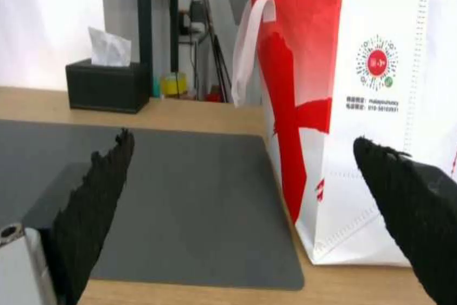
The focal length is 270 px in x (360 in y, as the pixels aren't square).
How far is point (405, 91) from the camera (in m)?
0.286
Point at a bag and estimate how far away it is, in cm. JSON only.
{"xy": [339, 37], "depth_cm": 28.4}
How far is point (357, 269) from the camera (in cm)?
34.2
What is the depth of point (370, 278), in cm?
33.2
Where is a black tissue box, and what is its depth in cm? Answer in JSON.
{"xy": [99, 88], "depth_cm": 73.4}
